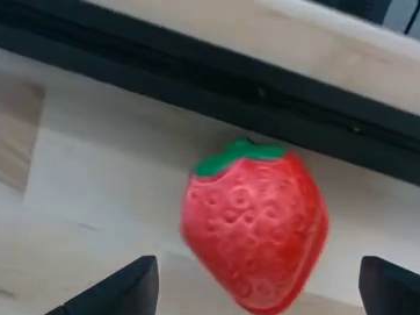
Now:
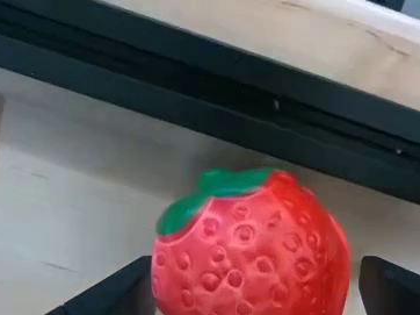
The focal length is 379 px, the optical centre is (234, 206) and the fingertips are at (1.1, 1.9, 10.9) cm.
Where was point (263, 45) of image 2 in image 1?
[253, 47]
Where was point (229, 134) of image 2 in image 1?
[226, 115]
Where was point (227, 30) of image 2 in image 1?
[224, 36]
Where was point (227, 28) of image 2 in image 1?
[224, 33]
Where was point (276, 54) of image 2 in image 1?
[263, 54]
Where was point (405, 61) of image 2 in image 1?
[365, 59]
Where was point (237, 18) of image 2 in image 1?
[231, 25]
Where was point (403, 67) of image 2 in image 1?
[364, 64]
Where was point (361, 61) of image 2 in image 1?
[329, 58]
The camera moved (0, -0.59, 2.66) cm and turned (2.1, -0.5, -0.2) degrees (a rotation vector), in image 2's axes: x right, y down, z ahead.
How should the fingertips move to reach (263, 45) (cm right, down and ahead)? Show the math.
Match in image 1: (253, 47)
Lens distortion: small
Without the rotation = (253, 47) rotated by (-2.1, 0.5, 0.2) degrees = (257, 63)
Shift in y = 63 − 45 = 18 px
Pixels from centre = 63 − 206 = -143 px
Depth = (focal length × move down − pixels from centre × move ahead) / shift = (379 × (-0.59) − (-143) × 2.66) / 18 = (-223.61 − (-380.38)) / 18 = 156.77 / 18 = 8.7 cm
Right of the camera = (x − centre x) × depth / focal length = (263 − 234) × 8.7 / 379 = 0.7 cm
Down from the camera = (y − centre y) × depth / focal length = (45 − 206) × 8.7 / 379 = -3.7 cm
Offset = (right, down, depth) − fingertips = (0.7, -3.7, 8.7) − (1.1, 1.9, 10.9) = (-0.4, -5.6, -2.2) cm
Between the fingers? no
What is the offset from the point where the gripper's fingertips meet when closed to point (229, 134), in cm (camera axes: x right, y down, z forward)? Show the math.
Match in image 1: (226, 115)
Lens distortion: small
Without the rotation = (226, 115) rotated by (-2.1, 0.5, 0.2) degrees = (230, 130)
Shift in y = 130 − 134 = -4 px, too small to triangulate
Depth ≈ 9.0 cm
Right of the camera = (x − centre x) × depth / focal length = (229 − 234) × 9.0 / 379 = -0.1 cm
Down from the camera = (y − centre y) × depth / focal length = (134 − 206) × 9.0 / 379 = -1.7 cm
Offset = (right, down, depth) − fingertips = (-0.1, -1.7, 9.0) − (1.1, 1.9, 10.9) = (-1.2, -3.6, -1.9) cm
Between the fingers? no
